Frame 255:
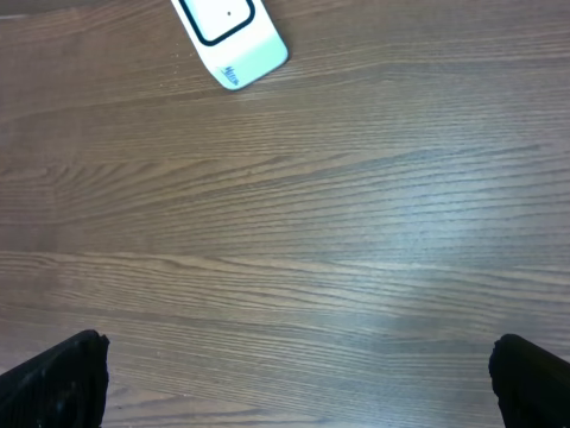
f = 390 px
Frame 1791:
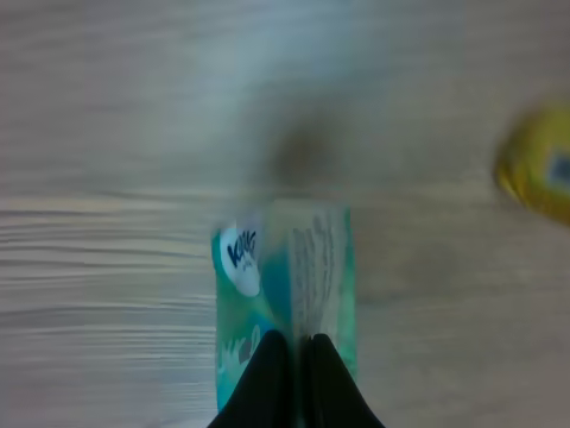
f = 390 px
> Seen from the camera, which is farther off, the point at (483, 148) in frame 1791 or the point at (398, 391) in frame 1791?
the point at (398, 391) in frame 1791
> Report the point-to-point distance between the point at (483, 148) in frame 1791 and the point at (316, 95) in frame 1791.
102 mm
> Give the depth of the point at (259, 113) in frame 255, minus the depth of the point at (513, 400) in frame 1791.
205 mm
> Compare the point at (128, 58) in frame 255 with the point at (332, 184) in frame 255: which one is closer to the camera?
the point at (332, 184) in frame 255
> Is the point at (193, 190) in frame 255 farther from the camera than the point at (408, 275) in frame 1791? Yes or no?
yes
